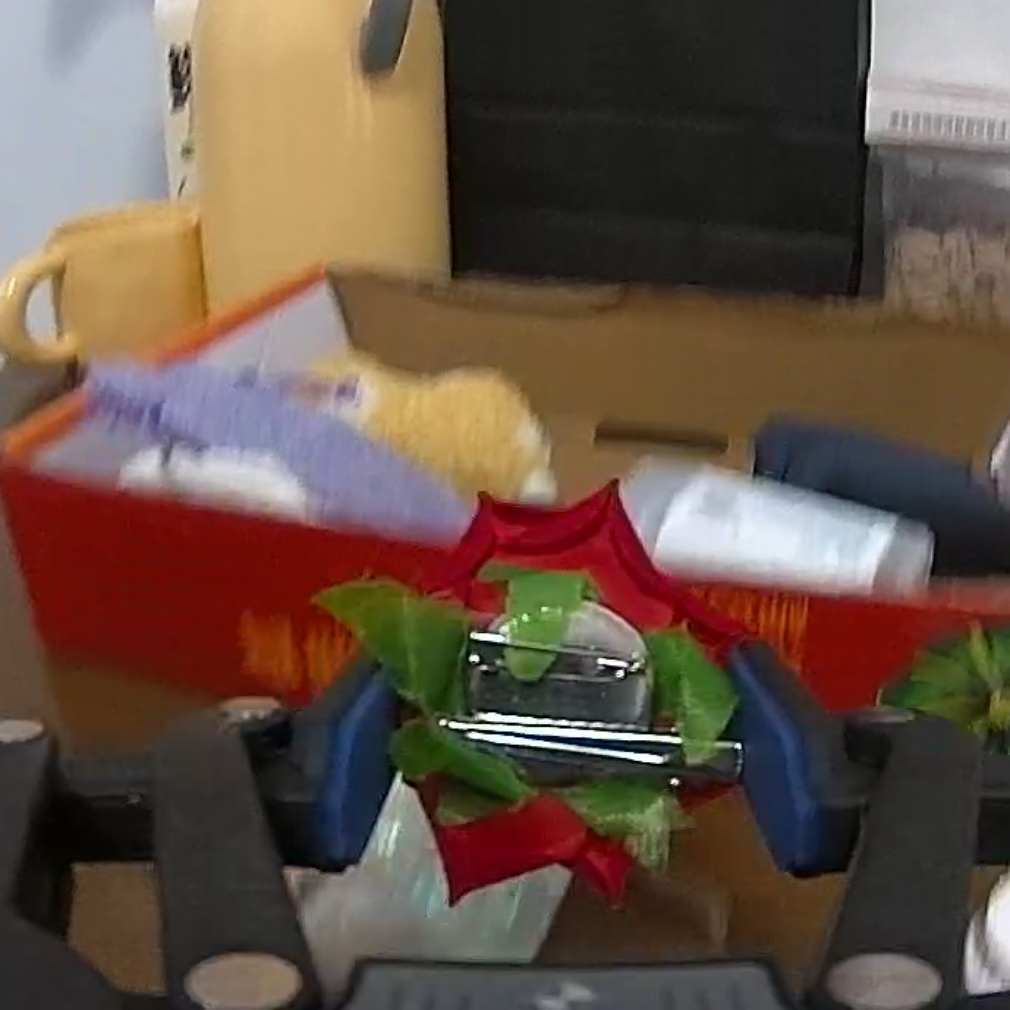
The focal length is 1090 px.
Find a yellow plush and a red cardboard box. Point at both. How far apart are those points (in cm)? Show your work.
Yellow plush: pixel (463, 422), depth ≈ 38.3 cm
Red cardboard box: pixel (145, 581), depth ≈ 29.2 cm
Offset across the image ≈ 9.4 cm
Depth offset = 38.3 − 29.2 = 9.1 cm
Distance = √(offset across the image² + depth offset²) = √(9.4² + 9.1²) = 13.1 cm
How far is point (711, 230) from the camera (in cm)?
61.9
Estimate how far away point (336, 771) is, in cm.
9.5
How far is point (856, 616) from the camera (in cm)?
23.5
